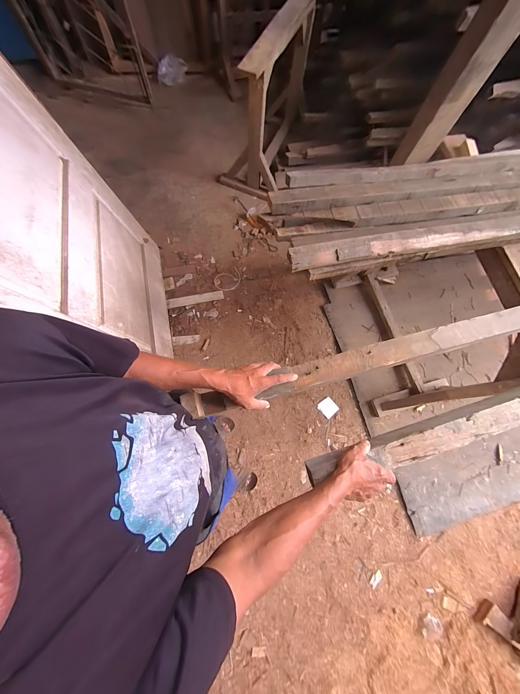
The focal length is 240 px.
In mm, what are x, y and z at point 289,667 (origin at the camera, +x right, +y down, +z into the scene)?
(133, 1459, 1085)

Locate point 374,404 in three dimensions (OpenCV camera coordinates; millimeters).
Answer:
(662, 335, 1381)

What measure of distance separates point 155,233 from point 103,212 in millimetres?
652

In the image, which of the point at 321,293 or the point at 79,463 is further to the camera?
the point at 321,293

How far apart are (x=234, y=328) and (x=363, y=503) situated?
1.246 m

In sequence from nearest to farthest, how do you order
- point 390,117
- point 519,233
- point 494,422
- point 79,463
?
point 79,463
point 494,422
point 519,233
point 390,117

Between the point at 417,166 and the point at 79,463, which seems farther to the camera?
the point at 417,166

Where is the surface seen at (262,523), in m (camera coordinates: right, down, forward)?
(0.004, 0.291, 0.395)

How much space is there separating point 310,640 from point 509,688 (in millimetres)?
856

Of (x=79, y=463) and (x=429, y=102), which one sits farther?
(x=429, y=102)

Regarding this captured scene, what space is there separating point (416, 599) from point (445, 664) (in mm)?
217

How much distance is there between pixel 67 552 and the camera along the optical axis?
6.92 inches

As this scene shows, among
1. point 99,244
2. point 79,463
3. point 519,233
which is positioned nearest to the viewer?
point 79,463

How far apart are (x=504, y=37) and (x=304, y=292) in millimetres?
1115

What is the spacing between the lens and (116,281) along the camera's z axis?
1.108 meters

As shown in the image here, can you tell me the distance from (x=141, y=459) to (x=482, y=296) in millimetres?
2181

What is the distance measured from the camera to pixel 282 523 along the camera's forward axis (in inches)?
15.28

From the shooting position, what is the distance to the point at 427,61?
5.036 feet

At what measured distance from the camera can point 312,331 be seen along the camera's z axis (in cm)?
152.0

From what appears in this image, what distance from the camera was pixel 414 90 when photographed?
1478mm

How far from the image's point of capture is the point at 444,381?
1.432 meters

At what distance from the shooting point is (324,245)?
715 millimetres

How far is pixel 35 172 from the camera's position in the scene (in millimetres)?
823
